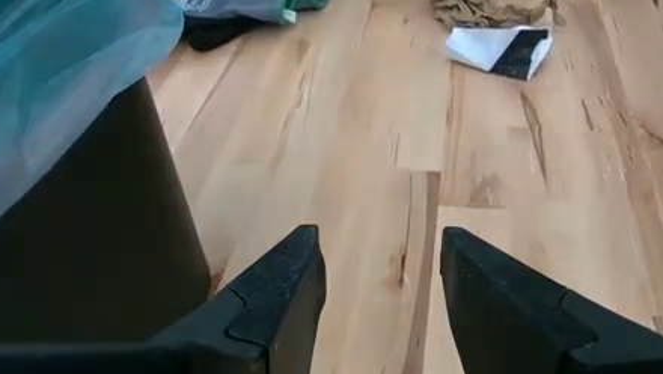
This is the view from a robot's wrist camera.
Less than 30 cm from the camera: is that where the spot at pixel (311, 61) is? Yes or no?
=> No
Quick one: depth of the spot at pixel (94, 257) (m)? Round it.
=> 0.21
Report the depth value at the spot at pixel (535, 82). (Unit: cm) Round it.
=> 40
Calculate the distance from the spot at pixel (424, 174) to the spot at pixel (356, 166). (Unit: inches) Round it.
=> 2
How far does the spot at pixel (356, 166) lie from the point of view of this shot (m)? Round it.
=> 0.36
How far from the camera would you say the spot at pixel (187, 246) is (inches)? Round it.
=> 11
